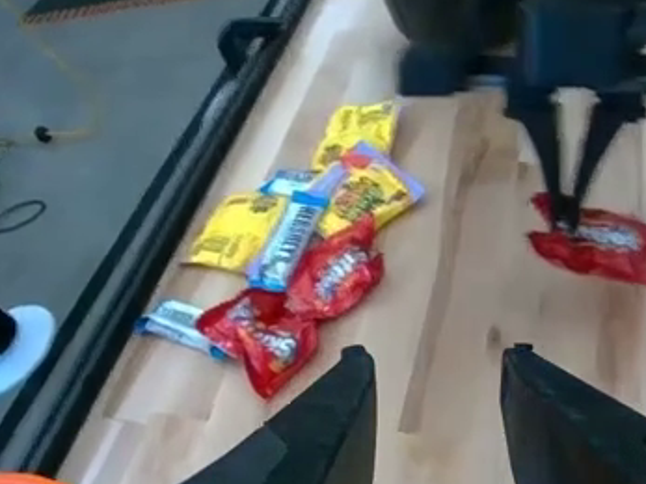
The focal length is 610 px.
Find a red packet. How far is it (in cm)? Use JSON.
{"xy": [339, 270], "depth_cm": 42.3}
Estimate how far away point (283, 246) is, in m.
0.457
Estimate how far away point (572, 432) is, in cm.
7.4
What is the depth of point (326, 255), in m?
0.440
